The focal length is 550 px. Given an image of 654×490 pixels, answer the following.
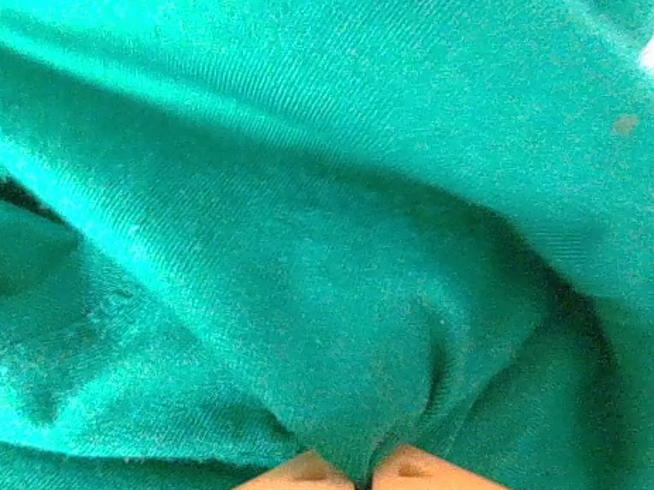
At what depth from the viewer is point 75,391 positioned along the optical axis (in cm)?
9.5

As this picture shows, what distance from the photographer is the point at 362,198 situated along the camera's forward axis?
9.7 cm

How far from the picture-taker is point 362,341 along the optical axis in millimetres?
88

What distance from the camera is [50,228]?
0.11 metres

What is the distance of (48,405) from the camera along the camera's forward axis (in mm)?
94

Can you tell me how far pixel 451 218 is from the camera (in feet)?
0.33

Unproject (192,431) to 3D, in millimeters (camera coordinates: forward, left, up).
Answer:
(94, 23, -32)

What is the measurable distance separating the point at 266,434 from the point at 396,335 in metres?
0.03

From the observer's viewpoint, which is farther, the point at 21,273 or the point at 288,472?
the point at 21,273

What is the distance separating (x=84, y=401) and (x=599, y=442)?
0.10m

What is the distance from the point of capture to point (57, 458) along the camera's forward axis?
0.324 ft

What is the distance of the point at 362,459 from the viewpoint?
0.08m

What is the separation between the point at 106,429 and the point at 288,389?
35mm

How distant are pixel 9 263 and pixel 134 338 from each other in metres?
0.03

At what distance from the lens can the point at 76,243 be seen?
4.23 inches

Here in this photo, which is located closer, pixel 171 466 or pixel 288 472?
pixel 288 472

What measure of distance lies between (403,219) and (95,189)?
0.166 feet

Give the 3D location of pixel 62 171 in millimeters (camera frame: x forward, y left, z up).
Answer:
(88, 41, 11)

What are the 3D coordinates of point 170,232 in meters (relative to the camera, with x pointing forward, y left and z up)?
(0.086, 0.024, 0.002)

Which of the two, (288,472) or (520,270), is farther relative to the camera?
(520,270)
